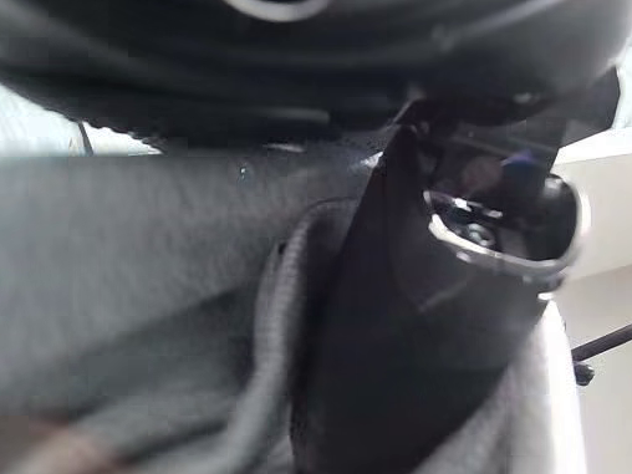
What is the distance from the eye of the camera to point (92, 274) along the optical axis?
0.317ft

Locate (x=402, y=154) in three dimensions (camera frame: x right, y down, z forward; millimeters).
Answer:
(16, -15, 69)

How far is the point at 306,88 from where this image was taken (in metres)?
0.061

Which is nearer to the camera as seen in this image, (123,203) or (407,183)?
(407,183)

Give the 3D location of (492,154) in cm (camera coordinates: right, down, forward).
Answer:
(3.2, -1.5, 6.7)

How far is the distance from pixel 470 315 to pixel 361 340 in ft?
0.069

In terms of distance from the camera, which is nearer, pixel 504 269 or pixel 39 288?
pixel 504 269

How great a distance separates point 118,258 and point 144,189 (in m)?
0.019

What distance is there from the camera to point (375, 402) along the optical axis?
7.7cm

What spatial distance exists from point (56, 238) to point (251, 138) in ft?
0.190

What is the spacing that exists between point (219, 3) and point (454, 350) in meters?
0.067

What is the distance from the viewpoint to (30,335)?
0.098m

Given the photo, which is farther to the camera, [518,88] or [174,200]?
[174,200]

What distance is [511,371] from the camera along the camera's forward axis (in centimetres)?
7.0

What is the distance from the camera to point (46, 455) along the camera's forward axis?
0.339 ft

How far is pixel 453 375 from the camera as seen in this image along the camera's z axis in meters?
0.070

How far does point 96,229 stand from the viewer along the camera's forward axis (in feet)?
0.312

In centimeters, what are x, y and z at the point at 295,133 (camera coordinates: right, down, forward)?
(-0.4, -2.1, 7.8)

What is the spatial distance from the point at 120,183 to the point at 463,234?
3.15 inches

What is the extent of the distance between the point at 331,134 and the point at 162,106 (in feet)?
0.108

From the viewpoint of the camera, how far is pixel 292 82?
0.196ft
